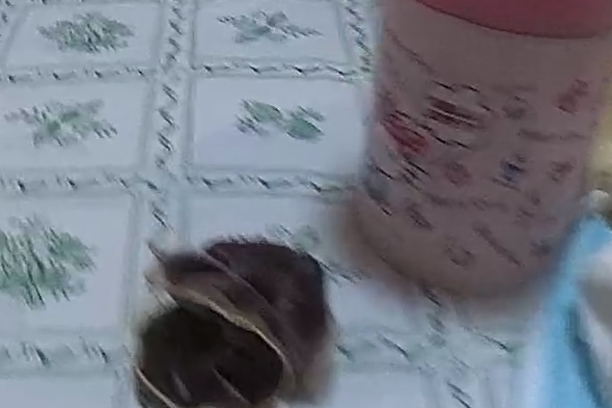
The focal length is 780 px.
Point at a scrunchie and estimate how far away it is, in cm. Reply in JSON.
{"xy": [231, 347], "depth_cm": 22.1}
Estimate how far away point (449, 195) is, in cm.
25.6
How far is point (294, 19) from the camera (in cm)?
41.4
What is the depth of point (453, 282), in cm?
27.9
